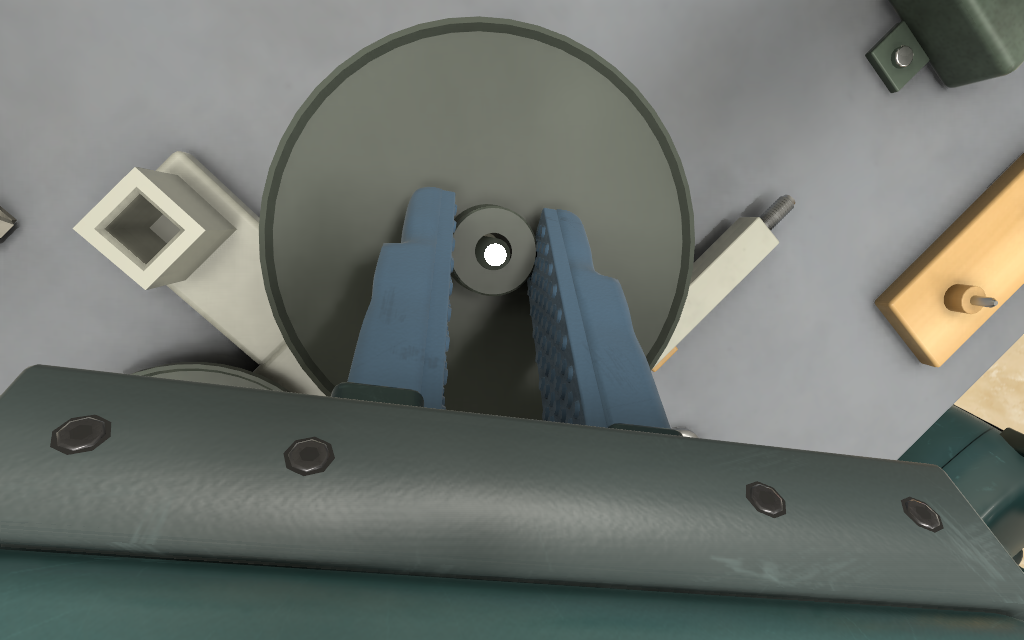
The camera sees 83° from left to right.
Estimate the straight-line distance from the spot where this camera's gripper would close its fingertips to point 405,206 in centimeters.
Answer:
2.4

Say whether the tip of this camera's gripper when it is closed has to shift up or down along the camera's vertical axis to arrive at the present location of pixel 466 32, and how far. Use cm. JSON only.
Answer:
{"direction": "up", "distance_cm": 5.0}

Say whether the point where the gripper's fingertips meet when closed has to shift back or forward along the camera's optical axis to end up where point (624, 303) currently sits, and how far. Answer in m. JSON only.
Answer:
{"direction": "back", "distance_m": 0.033}

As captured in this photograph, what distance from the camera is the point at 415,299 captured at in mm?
104

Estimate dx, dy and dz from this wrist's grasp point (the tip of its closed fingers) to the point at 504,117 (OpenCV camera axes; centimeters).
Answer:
(0.3, -3.0, 0.1)

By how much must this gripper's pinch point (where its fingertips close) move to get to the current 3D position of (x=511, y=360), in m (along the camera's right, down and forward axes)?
(0.005, 0.034, 0.011)

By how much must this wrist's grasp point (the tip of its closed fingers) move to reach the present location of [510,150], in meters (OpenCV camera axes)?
(0.005, -0.022, 0.003)

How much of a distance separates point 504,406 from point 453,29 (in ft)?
0.33

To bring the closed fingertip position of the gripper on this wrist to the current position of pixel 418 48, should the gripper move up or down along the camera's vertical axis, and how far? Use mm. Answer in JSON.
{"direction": "up", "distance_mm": 46}

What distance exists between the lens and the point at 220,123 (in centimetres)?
23.9

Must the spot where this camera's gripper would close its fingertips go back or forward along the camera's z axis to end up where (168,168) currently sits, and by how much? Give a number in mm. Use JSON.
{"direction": "forward", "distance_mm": 75}

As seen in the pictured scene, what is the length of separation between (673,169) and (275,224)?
0.348ft

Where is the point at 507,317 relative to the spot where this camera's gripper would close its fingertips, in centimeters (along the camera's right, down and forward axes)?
(0.4, 2.2, 0.9)

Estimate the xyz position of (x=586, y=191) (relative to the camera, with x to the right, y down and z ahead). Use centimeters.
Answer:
(2.0, -3.5, 15.8)

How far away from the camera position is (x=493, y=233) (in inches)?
6.17

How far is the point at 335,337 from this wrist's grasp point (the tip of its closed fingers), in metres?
0.05

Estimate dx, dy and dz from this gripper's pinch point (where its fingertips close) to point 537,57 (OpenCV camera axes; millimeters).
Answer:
(12, -45, 0)

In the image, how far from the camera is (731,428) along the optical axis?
30.0cm

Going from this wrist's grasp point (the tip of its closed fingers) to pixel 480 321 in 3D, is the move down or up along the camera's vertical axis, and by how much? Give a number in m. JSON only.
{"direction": "down", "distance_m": 0.023}
